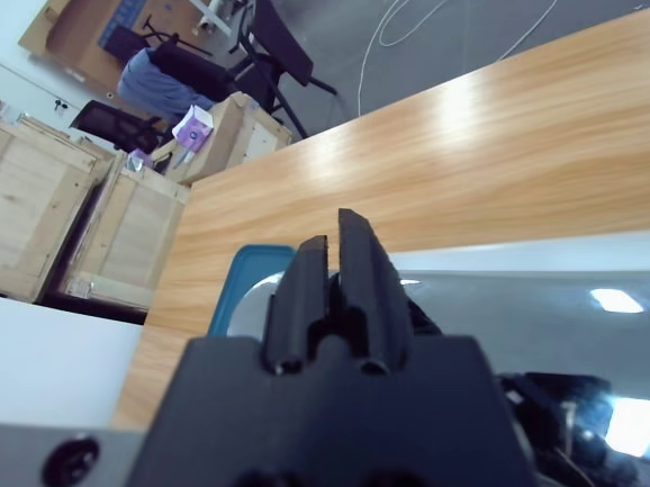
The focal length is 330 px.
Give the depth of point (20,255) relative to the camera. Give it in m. I'd say 0.784m.
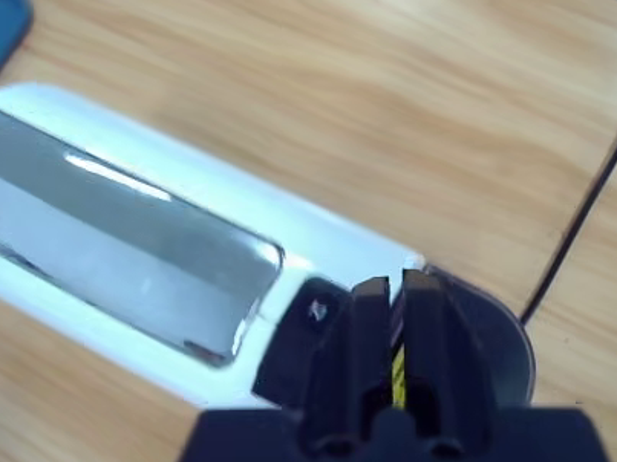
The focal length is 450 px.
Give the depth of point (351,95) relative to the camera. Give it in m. I'd say 0.425m.
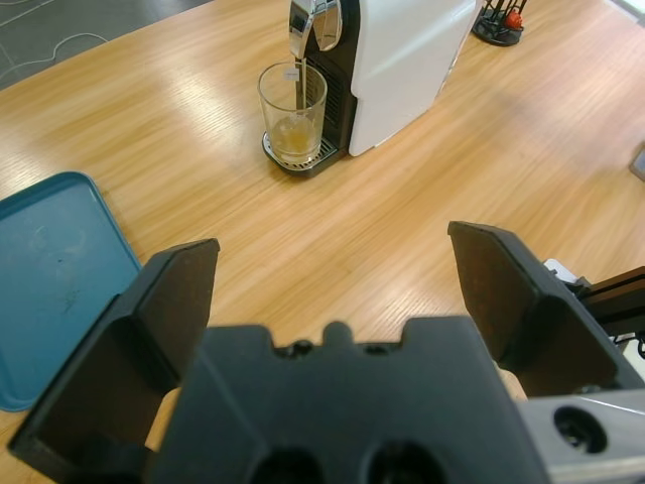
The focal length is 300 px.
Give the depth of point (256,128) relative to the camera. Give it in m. I'd say 0.426m.
